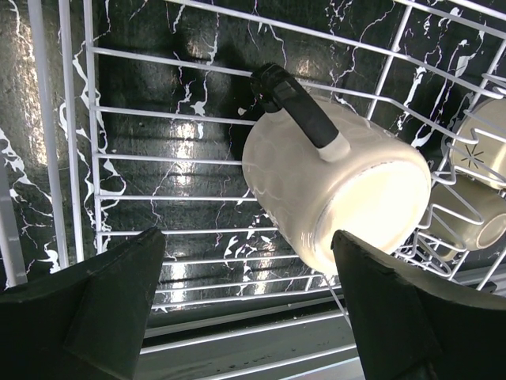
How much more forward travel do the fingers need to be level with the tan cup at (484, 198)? 0.094 metres
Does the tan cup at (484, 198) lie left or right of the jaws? right
